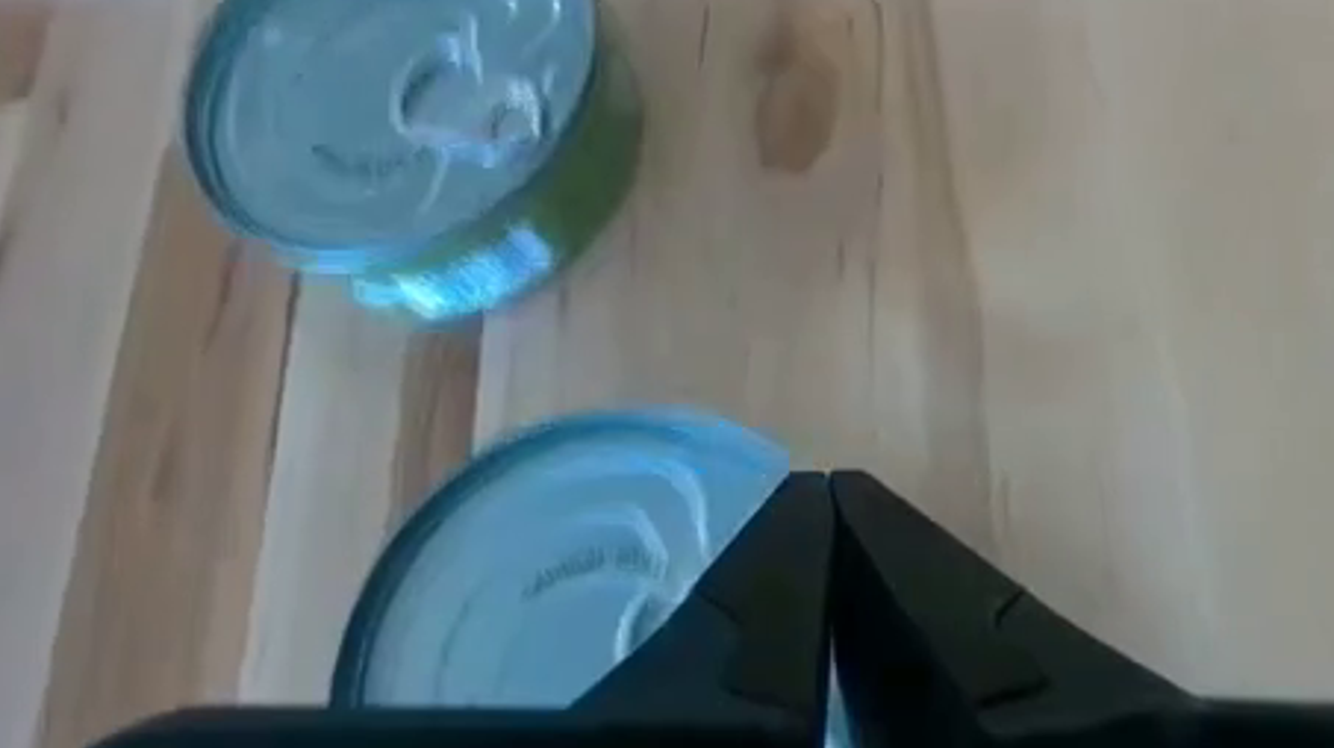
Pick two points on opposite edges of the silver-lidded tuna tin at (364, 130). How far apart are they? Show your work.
Real size ≈ 8.1 cm
Edge pixels: (216, 205), (600, 13)
Size in the image = √((600 − 216)² + (205 − 13)²) = 429 px
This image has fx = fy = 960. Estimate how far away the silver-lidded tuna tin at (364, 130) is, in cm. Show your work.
Depth = focal length × real size ÷ size in the image = 960 × 8.1 ÷ 429 = 18.1 cm
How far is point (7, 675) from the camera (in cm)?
19.1
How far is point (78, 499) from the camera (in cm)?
20.1
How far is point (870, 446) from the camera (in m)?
0.173
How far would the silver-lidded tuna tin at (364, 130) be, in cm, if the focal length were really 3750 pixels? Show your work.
Depth = focal length × real size ÷ size in the image = 3750 × 8.1 ÷ 429 = 70.8 cm
